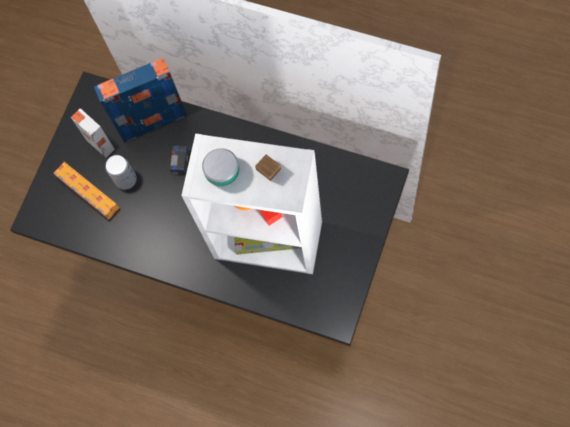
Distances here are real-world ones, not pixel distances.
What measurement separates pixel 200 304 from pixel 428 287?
0.880 meters

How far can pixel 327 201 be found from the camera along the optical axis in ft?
9.021

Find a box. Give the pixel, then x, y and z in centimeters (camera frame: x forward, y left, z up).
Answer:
(86, 191), at (277.0, 58.3, 6.6)

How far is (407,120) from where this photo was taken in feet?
9.273

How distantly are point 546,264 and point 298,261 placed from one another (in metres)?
1.335

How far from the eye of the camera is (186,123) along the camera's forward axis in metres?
2.862

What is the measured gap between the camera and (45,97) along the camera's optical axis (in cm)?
398.5

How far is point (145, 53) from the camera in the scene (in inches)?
119.70

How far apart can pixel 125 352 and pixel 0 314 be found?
53.0 cm

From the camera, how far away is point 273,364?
139.93 inches

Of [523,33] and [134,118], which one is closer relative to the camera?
[134,118]

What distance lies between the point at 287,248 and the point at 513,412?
1.281 metres

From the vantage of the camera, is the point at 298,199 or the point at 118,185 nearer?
the point at 298,199

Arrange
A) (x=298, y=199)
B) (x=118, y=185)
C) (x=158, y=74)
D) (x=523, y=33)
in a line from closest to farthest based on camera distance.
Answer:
1. (x=298, y=199)
2. (x=158, y=74)
3. (x=118, y=185)
4. (x=523, y=33)

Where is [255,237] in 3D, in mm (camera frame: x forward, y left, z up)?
(2437, 76, -62)

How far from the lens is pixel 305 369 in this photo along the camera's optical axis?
11.613 ft

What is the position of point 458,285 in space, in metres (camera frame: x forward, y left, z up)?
(3.600, -0.663, -0.276)

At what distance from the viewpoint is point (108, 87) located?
8.514 ft
